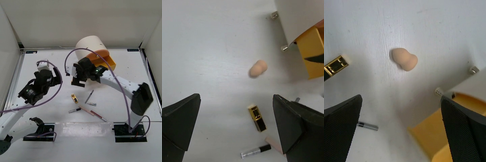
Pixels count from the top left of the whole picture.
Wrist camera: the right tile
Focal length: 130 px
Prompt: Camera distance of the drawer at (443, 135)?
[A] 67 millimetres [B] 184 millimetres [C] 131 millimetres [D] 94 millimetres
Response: B

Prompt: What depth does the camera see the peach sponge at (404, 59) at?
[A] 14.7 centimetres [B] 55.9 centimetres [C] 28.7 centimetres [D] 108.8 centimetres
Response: C

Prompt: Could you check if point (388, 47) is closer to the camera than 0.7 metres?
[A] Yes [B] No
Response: A

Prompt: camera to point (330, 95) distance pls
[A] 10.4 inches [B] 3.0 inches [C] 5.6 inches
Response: A

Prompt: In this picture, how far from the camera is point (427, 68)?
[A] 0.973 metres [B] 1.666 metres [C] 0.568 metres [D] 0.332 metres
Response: D

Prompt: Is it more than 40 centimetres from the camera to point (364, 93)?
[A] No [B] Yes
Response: A

